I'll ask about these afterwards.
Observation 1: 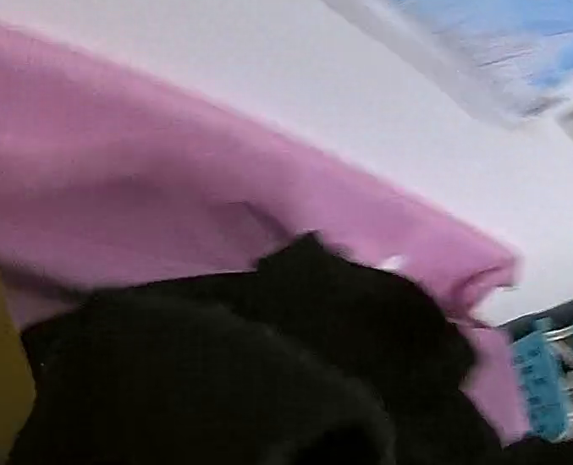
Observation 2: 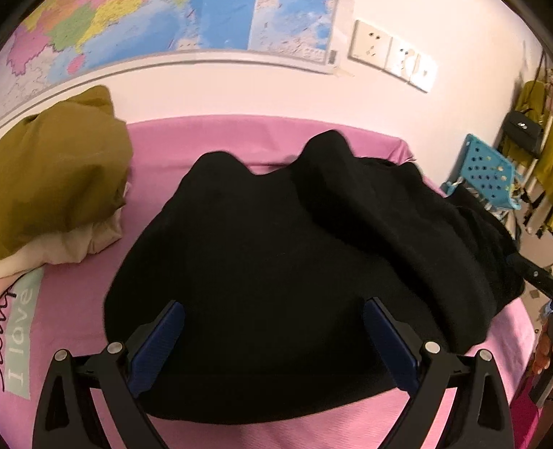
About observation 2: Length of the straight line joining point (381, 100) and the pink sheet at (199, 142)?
roughly 388 millimetres

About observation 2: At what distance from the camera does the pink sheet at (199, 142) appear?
roughly 319 millimetres

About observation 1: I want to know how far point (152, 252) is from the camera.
roughly 293 millimetres

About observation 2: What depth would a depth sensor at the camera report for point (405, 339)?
roughly 69 millimetres

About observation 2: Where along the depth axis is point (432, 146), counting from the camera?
roughly 517 millimetres

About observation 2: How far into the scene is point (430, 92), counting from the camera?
roughly 383 millimetres

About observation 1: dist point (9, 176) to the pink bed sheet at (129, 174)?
roughly 65 millimetres

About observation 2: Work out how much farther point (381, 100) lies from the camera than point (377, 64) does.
roughly 64 millimetres

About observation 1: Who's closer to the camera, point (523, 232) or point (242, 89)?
point (242, 89)

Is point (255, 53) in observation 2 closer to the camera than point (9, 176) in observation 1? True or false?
false

